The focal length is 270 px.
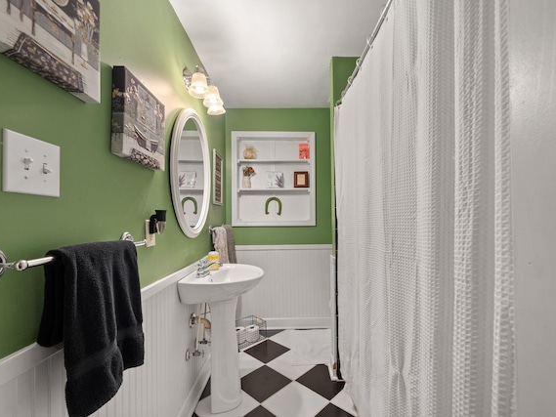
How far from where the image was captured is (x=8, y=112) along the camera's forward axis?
0.62 m

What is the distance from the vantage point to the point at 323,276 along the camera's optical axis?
290 cm

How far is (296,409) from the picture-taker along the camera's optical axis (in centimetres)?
165

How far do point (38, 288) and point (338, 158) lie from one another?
5.04ft

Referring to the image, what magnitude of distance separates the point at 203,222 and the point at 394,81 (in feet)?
5.27

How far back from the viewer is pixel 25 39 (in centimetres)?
60

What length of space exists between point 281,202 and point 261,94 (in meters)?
1.14

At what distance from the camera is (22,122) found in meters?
0.65

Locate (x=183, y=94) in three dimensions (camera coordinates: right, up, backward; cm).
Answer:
(-59, 72, -171)

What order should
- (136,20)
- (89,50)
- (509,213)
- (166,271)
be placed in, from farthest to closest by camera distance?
(166,271) > (136,20) > (89,50) > (509,213)

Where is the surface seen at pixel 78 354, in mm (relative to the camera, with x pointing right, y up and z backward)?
(-475, -351, -663)

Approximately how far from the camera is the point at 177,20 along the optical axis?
1.62 meters

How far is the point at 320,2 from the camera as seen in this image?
57.7 inches

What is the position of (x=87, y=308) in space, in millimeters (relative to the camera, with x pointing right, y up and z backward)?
(-487, -256, -710)

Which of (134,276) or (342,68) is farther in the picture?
(342,68)

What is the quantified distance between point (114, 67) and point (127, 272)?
0.73m

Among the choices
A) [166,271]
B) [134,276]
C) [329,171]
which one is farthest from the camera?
[329,171]

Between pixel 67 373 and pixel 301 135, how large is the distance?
8.91 feet

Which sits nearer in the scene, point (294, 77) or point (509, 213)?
point (509, 213)

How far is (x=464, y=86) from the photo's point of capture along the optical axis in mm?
454

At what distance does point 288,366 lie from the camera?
6.96 ft

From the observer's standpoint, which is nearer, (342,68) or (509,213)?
(509,213)

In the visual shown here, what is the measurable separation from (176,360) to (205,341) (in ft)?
1.20
